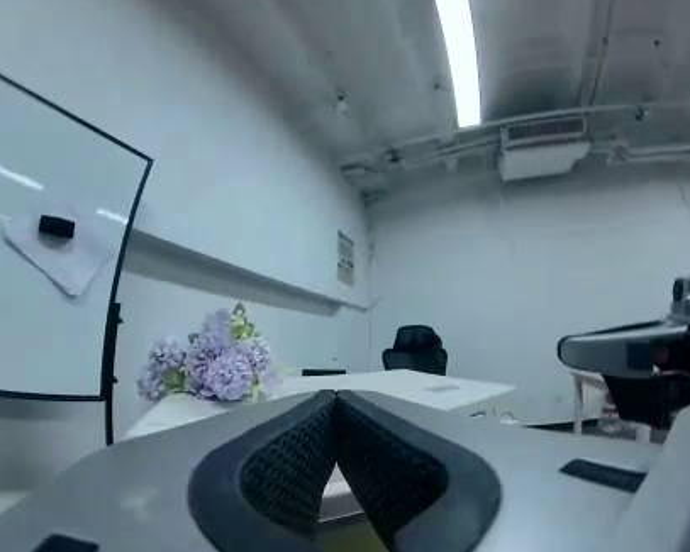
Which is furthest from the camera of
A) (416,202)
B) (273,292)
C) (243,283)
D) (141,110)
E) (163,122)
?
(416,202)

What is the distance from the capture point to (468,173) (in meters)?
2.94

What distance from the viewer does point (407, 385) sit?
0.35 m

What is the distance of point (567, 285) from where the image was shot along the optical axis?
2255 millimetres

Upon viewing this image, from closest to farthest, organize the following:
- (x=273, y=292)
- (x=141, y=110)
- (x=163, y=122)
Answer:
(x=141, y=110) < (x=163, y=122) < (x=273, y=292)

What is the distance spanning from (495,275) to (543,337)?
82.9 cm

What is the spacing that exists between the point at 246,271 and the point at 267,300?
309 mm

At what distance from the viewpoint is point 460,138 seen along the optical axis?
2.47 m

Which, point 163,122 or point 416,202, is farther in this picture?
point 416,202

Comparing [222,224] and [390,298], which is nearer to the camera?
[222,224]

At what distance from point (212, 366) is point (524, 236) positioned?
10.478 ft

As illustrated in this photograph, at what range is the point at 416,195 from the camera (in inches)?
125.64

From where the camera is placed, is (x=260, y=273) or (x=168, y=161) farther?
(x=260, y=273)

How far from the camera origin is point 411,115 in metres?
2.30

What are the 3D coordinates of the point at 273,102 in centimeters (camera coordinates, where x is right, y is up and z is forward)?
(-56.0, 140.3, 176.4)

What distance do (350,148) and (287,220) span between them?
1.31m

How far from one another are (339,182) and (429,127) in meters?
1.14

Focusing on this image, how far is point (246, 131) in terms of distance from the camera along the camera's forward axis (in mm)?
1483

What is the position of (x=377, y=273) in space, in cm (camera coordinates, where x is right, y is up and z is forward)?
(40.6, 3.1, 320.5)

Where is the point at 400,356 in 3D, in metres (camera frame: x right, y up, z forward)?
(0.426, -0.612, 1.890)

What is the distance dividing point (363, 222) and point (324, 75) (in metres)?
1.88

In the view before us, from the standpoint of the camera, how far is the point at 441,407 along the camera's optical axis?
0.24 metres

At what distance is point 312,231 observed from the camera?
7.002ft
